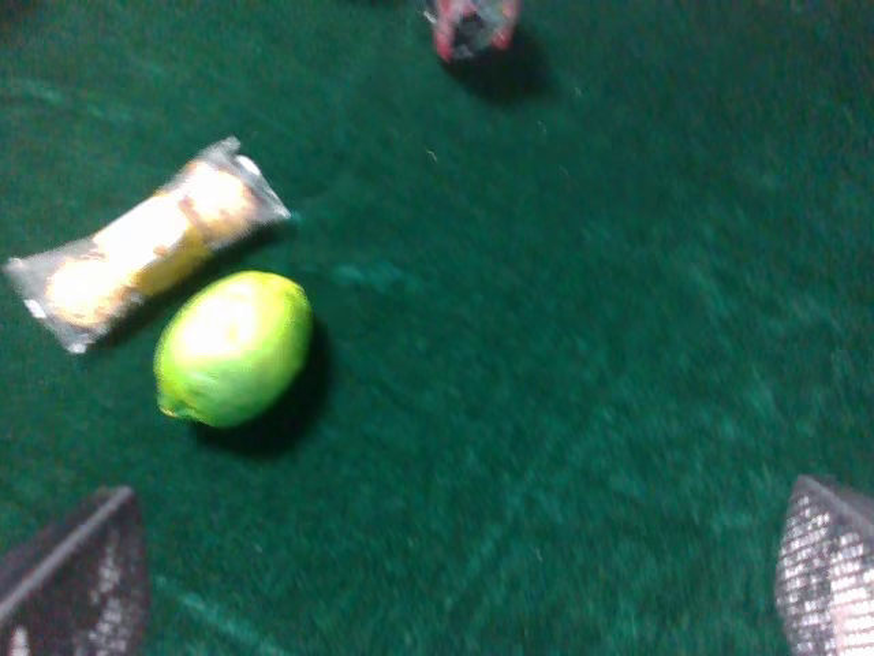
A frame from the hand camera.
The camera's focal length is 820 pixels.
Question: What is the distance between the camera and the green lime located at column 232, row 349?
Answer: 15.6 inches

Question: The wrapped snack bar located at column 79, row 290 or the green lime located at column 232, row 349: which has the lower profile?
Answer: The wrapped snack bar

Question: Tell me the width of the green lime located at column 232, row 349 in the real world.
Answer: 2.7 inches

